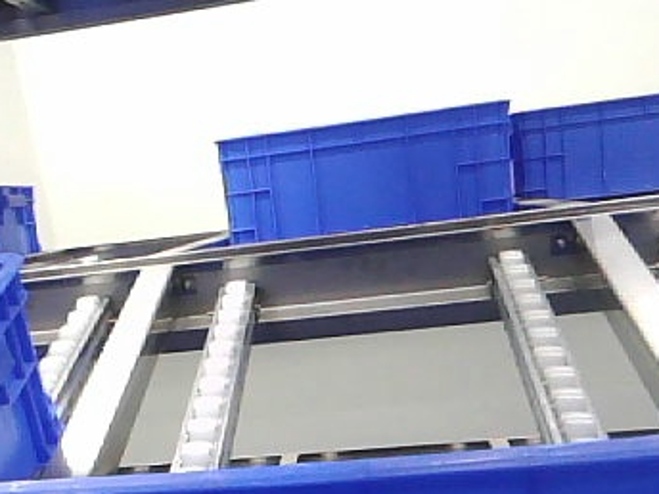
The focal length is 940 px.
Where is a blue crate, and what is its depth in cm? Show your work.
Pixel: (418, 167)
Opposite edges: (226, 193), (509, 155)
Span in pixels = sqrt((509 - 226)**2 + (193 - 155)**2) = 286 px
Real span ~ 42.4 cm
Depth = focal length * real span / span in pixels = 940 * 42.4 / 286 = 139.4 cm
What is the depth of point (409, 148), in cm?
141.3
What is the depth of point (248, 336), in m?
0.98
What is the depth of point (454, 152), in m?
1.41
